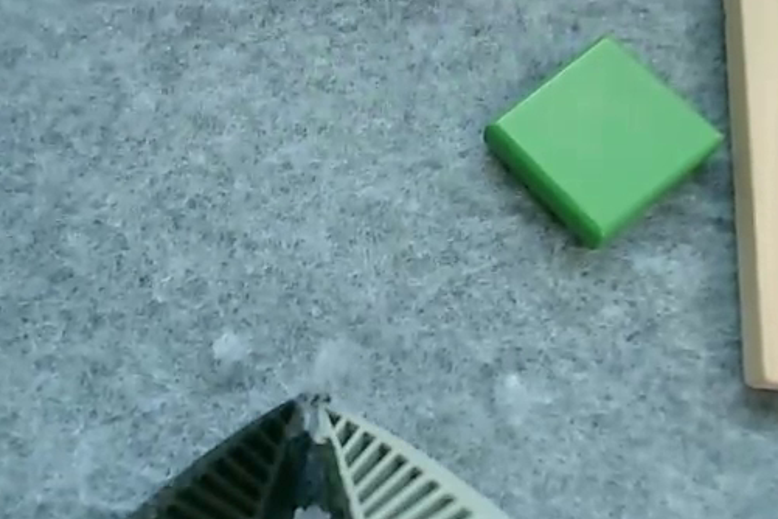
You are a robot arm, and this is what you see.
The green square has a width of 0.035 metres.
